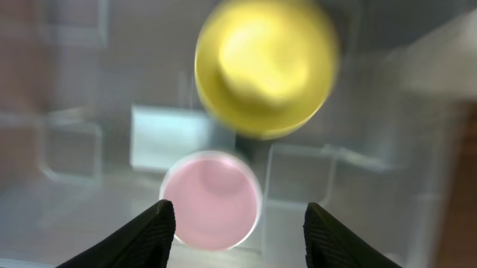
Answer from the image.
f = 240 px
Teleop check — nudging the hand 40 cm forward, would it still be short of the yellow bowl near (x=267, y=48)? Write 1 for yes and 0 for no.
0
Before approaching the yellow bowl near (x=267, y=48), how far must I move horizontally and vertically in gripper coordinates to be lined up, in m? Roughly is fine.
Move 0.03 m to the right and 0.05 m up.
